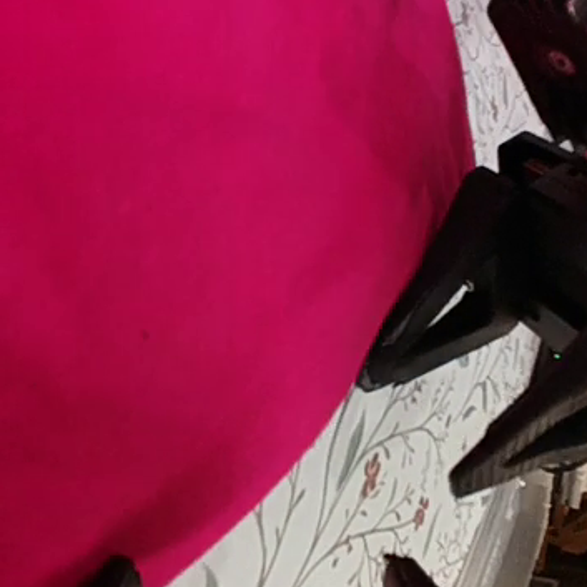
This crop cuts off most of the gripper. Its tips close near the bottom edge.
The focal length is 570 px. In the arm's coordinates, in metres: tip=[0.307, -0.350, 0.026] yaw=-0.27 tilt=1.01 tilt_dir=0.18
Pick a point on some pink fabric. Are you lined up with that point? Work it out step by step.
Pink fabric: pixel (93, 178)
Going straight down, the gripper lands at: (176, 549)
Error right in the picture ~ -0.018 m
Error up in the picture ~ 0.071 m
Picture right, in the arm's axes = (cos(yaw), sin(yaw)) = (cos(-0.27), sin(-0.27)) = (0.964, -0.267)
Picture up, in the arm's axes = (-sin(yaw), cos(yaw)) = (0.267, 0.964)
Move = error right * picture right + error up * picture up = -0.018 * (0.964, -0.267) + 0.071 * (0.267, 0.964) = (0.002, 0.073) m
New position = tip + move = (0.307, -0.350) + (0.002, 0.073) = (0.309, -0.277) m
Distance to move = sqrt(0.002**2 + 0.073**2) = 0.073 m
Lined up (within 0.02 m)? 0.073 >= 0.02, so no
